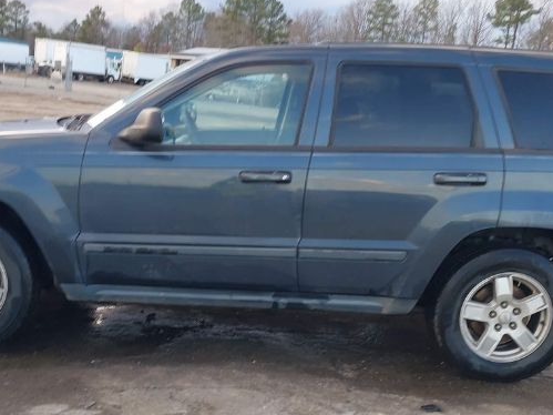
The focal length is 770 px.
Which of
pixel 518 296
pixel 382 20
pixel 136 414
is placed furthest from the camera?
pixel 382 20

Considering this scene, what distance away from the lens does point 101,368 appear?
4.47 meters

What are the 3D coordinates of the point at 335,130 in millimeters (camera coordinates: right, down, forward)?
(334, -440, 4474)

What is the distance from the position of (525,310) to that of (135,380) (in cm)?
229

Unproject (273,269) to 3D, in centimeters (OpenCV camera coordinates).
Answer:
(-2, 35, 444)

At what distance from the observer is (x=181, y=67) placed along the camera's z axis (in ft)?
15.4

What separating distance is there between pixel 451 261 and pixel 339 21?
1333 inches

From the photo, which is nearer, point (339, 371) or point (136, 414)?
point (136, 414)

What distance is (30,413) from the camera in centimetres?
384

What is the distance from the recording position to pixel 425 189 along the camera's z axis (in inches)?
173

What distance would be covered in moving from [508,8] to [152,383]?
3901cm

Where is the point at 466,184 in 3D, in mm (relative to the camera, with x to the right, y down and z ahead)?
(1059, -126, 4403)

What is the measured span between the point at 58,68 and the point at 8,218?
72.5 metres

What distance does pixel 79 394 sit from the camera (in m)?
4.10

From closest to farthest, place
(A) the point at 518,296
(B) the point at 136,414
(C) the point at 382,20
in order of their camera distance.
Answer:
(B) the point at 136,414 → (A) the point at 518,296 → (C) the point at 382,20

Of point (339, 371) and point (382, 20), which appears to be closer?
point (339, 371)

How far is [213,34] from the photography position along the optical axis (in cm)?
7420

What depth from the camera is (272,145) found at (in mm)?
4445

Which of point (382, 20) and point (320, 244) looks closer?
point (320, 244)

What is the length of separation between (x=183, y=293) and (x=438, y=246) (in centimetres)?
149

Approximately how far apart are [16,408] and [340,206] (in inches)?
81.0

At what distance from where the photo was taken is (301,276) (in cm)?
446

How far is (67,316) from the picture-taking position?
5380mm
